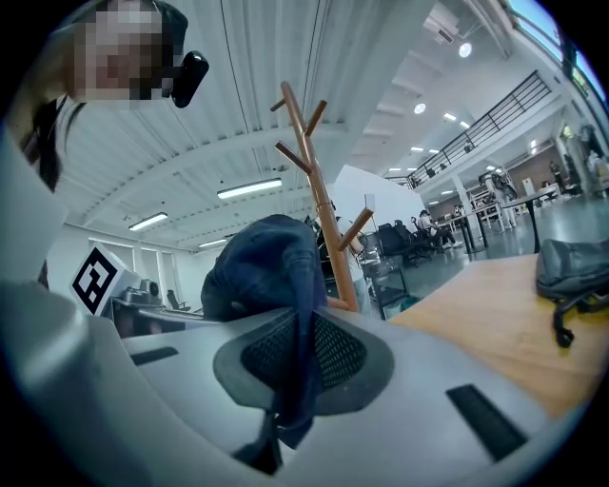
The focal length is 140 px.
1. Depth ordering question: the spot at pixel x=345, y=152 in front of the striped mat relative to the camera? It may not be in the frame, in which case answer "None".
None
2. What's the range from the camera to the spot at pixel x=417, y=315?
0.52 m
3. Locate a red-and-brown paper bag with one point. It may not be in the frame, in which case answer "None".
None
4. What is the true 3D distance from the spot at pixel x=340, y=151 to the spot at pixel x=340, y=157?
0.13 m
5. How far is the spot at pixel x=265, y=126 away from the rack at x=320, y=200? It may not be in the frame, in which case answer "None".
2.03 m
